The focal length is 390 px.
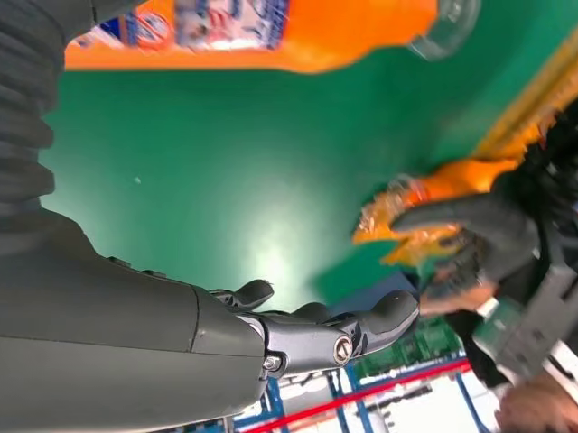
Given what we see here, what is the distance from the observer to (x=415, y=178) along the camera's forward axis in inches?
19.16

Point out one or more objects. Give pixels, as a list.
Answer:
- near-middle bottle (296, 27)

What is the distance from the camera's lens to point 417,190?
1.572ft

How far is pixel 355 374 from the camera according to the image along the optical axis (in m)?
2.403

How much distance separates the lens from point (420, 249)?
667 millimetres
